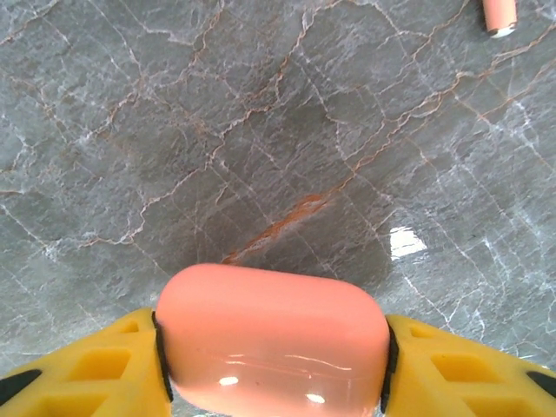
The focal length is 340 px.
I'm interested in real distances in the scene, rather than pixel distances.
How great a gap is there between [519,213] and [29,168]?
0.486ft

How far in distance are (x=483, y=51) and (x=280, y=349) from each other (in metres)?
0.092

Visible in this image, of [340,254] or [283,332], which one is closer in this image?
[283,332]

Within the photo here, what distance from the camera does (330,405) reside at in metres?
0.078

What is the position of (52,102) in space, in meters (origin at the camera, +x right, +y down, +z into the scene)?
(-0.064, -0.029, 0.094)

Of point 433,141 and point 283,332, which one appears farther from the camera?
point 433,141

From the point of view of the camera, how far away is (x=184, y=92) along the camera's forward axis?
9.3 cm

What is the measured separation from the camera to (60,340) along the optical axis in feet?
0.389

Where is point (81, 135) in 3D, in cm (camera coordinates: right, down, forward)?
(-5.8, -2.0, 9.7)

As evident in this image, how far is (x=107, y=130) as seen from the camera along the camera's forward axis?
0.097 m

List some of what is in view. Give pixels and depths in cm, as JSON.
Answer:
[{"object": "pink case", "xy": [271, 330], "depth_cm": 7.6}, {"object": "pink earbud", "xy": [499, 15], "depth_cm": 8.2}]

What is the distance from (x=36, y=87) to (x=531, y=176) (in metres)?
0.144

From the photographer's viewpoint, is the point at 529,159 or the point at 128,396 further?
the point at 529,159

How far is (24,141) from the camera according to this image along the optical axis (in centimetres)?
9.8

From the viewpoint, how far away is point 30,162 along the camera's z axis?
99mm

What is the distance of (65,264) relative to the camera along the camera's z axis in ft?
0.359

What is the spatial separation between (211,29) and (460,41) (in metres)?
0.066

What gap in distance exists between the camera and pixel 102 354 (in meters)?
0.071
